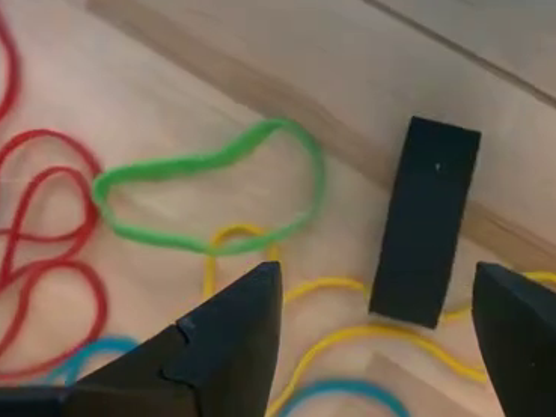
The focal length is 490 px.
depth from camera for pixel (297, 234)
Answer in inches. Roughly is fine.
6 in
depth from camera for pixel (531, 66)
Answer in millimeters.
128 mm
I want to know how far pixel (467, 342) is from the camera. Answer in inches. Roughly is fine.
5 in
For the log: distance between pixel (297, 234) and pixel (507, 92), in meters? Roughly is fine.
0.07 m
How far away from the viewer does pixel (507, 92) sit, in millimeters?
130 mm
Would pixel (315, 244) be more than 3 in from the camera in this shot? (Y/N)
Y
